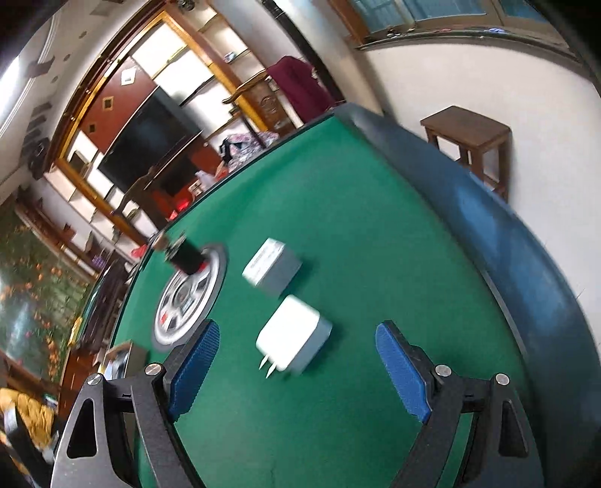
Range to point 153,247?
about 34 cm
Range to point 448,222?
about 18 cm
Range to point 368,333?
about 17 cm
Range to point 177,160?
about 200 cm
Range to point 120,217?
about 231 cm
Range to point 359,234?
about 23 cm
